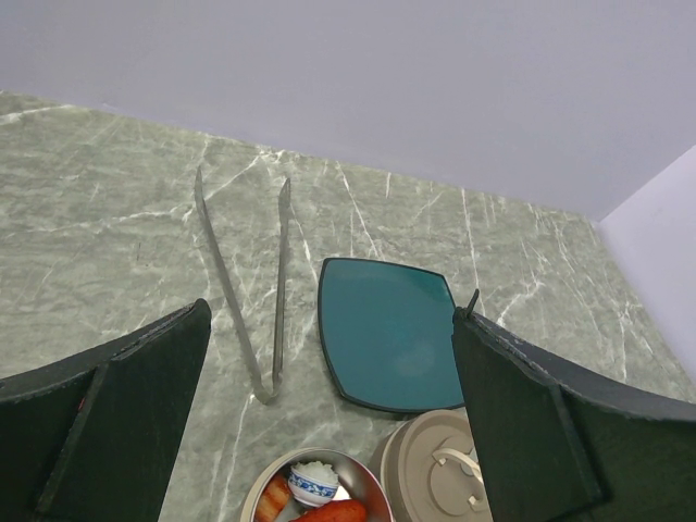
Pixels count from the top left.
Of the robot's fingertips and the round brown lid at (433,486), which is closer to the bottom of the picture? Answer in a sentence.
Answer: The round brown lid at (433,486) is nearer the bottom of the picture than the robot's fingertips.
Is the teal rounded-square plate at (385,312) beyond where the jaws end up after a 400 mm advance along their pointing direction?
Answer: No.
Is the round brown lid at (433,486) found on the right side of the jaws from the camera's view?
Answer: Yes.
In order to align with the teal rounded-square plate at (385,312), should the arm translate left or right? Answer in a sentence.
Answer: Horizontally, the teal rounded-square plate at (385,312) is offset from the gripper to the right.
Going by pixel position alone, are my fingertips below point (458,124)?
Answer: Yes.
